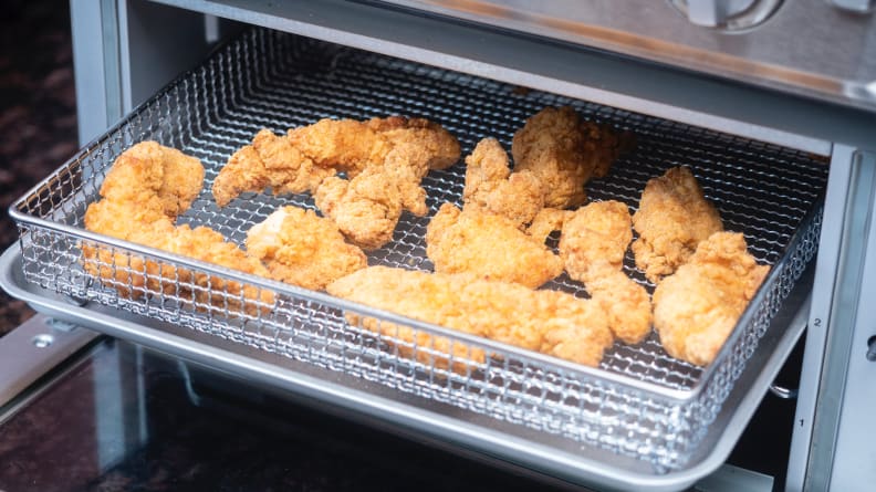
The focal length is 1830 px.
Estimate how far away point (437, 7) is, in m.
0.66
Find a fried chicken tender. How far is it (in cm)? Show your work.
Location: (478, 315)
Endpoints: (327, 289), (611, 335)
Span in pixels = √((611 - 327)² + (335 - 289)²) = 288 px
Physical span ≈ 10.3 cm
Distance from the camera = focal length · physical span / span in pixels = 1830 · 10.3 / 288 = 65.4 cm
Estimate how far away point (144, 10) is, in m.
0.76
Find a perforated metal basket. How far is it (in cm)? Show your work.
Location: (387, 356)
Endpoints: (39, 185), (780, 306)
Span in pixels = √((780 - 39)² + (306 - 185)²) = 751 px
Physical span ≈ 28.6 cm
Distance from the camera = focal length · physical span / span in pixels = 1830 · 28.6 / 751 = 69.7 cm
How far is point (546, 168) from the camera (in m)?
0.75
